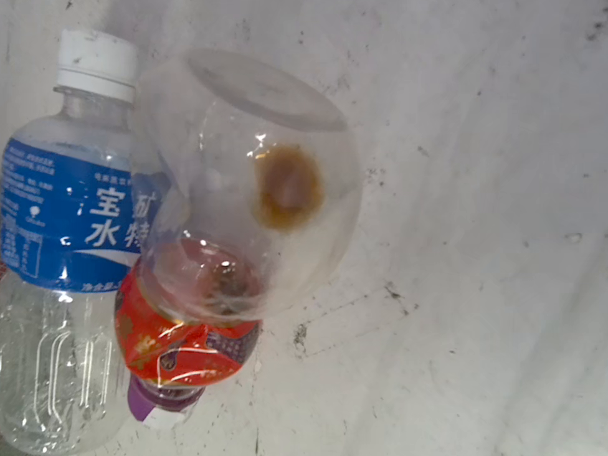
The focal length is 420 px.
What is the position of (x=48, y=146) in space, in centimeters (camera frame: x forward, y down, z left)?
(14.1, -2.7, 9.1)

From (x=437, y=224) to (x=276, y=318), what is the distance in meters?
0.073

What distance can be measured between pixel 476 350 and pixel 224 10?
0.157 m

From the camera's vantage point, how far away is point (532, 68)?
0.140 m

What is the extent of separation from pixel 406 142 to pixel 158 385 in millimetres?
122

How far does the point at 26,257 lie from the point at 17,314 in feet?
0.091

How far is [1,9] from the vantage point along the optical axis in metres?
0.231

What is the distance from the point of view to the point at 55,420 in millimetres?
159

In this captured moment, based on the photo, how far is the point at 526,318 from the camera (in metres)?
0.145

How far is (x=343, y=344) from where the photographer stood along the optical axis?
0.553ft

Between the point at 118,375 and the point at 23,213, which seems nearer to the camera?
the point at 23,213

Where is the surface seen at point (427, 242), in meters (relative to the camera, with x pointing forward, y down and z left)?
(0.154, 0.005, -0.043)

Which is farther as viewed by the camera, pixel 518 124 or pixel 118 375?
pixel 118 375

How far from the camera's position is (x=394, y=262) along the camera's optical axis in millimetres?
159

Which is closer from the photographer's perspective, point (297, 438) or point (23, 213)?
point (23, 213)

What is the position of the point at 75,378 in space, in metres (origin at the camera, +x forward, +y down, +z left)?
(0.160, 0.058, 0.094)

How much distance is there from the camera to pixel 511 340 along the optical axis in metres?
0.147

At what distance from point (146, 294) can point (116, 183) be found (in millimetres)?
43

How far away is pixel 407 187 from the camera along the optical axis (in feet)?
0.510

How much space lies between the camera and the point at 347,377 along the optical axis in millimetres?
169
